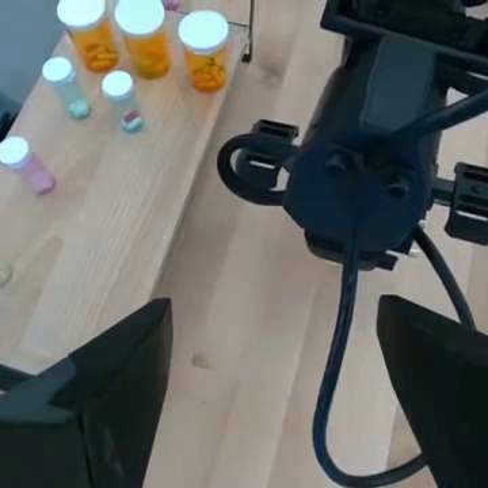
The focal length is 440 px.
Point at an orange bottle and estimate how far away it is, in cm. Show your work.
Location: (95, 33)
Endpoints: (71, 39), (110, 29)
Size in pixels = √((110 - 71)² + (39 - 29)²) = 40 px
Real size ≈ 3.9 cm
Depth = focal length × real size / size in pixels = 440 × 3.9 / 40 = 42.9 cm
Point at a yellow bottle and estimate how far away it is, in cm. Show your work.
Location: (204, 27)
Endpoints: (185, 51), (227, 51)
Size in pixels = 227 - 185 = 42 px
Real size ≈ 3.9 cm
Depth = focal length × real size / size in pixels = 440 × 3.9 / 42 = 40.9 cm
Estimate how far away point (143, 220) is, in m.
0.41
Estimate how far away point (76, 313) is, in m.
0.38
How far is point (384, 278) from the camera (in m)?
0.43
